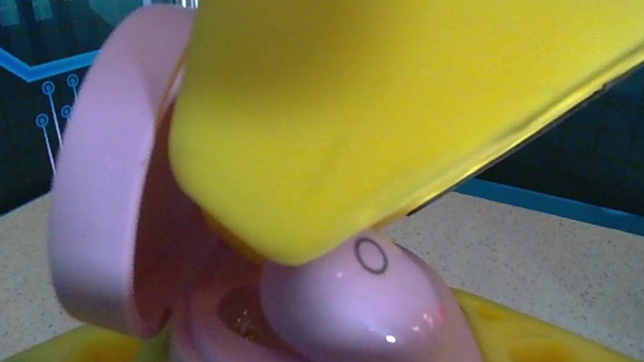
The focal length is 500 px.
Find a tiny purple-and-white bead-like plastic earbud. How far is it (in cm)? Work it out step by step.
Pixel: (358, 310)
Edges: (283, 340), (437, 294)
Size in the image = sqrt((437 - 283)^2 + (340 - 294)^2) = 161 px
Real size: about 1.6 cm
Depth = focal length * real size / size in the image = 500 * 1.6 / 161 = 5.0 cm
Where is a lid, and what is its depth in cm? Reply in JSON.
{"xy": [132, 240], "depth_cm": 4.2}
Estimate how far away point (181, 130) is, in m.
0.039
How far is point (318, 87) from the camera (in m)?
0.034
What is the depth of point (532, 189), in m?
0.668
